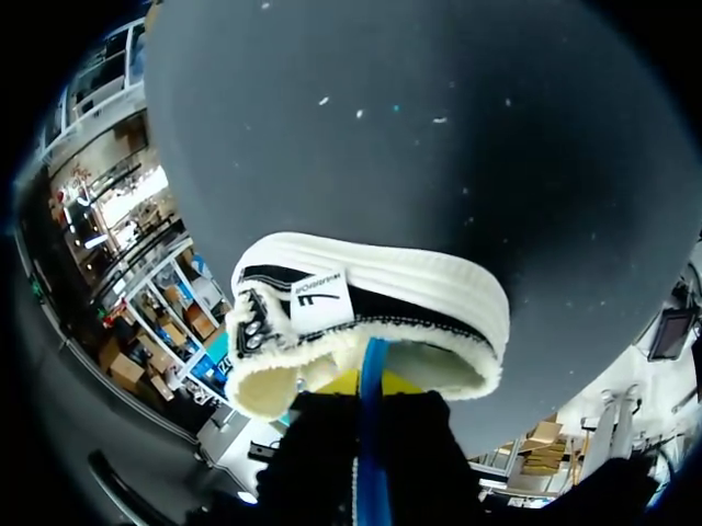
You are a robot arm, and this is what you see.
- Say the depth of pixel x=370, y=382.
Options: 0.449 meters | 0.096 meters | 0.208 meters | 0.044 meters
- 0.096 meters
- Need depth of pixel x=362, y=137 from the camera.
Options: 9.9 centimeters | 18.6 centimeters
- 9.9 centimeters
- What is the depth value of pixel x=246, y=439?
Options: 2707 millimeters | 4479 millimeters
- 2707 millimeters
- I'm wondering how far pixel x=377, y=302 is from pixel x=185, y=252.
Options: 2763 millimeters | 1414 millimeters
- 2763 millimeters
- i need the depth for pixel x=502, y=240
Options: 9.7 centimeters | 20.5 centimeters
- 9.7 centimeters
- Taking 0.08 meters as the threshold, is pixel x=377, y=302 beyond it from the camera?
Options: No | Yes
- Yes
